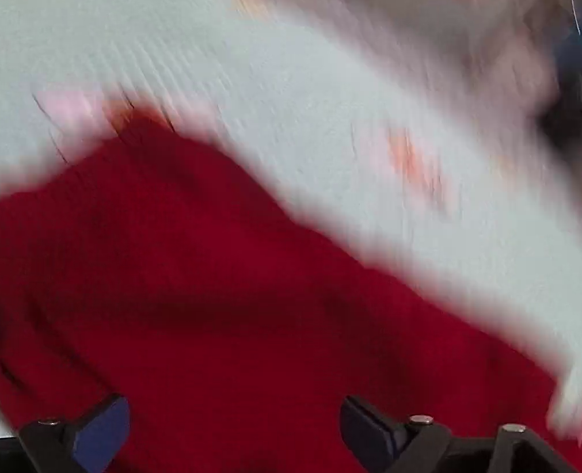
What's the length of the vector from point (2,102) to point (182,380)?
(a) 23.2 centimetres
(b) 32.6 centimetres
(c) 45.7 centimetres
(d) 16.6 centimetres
a

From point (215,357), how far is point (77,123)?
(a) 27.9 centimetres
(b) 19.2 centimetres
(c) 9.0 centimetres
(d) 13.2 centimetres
b

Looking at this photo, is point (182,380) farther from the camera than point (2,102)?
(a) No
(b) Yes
a

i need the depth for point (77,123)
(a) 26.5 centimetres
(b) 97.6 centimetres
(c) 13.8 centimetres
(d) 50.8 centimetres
a

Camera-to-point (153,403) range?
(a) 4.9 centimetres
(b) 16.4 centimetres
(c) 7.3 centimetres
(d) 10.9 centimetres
b

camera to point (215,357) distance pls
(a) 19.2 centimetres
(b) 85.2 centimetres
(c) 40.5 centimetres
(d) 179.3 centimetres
a

